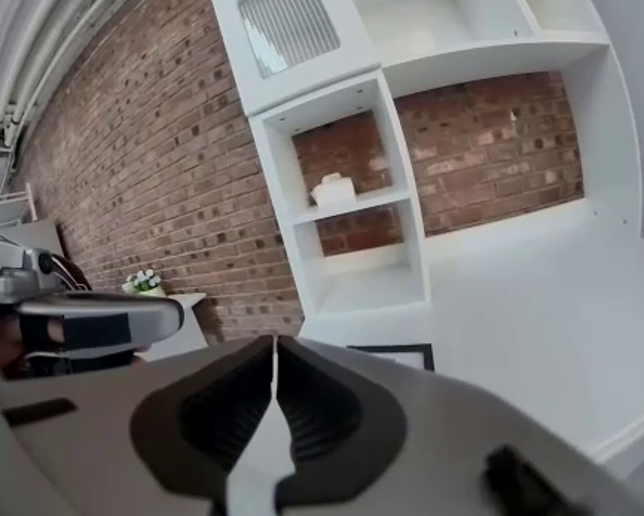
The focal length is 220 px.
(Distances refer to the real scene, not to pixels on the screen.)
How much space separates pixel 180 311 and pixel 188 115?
38.38 inches

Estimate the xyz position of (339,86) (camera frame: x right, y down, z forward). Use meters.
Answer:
(0.048, -0.334, 0.373)

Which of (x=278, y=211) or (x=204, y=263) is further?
(x=204, y=263)

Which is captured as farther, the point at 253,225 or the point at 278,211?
the point at 253,225

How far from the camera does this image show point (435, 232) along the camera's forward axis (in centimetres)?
75.3

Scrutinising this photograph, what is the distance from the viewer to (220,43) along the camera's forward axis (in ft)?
1.95

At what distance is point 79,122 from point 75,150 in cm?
20.8

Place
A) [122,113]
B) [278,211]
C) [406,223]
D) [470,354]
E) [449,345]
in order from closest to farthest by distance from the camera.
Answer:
[470,354] < [449,345] < [278,211] < [406,223] < [122,113]

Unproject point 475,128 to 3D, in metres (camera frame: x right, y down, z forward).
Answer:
(0.524, -0.400, 0.619)

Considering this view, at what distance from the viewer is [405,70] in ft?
1.26

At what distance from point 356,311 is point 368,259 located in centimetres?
23.7

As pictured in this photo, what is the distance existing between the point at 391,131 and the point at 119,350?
516 mm

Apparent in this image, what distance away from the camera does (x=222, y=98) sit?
0.68m

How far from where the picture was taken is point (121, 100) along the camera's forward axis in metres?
0.71

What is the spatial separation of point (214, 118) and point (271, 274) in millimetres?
681

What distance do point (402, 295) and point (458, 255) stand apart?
0.935 ft

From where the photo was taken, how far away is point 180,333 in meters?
0.83

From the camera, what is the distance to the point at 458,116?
614 millimetres

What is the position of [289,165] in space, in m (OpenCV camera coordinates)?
(-0.082, -0.244, 0.557)

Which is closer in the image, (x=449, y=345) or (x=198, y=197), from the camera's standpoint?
(x=449, y=345)

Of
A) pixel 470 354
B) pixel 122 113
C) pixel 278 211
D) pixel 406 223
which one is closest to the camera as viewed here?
pixel 470 354

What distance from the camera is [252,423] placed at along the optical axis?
3.56 inches

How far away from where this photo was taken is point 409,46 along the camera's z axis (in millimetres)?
500
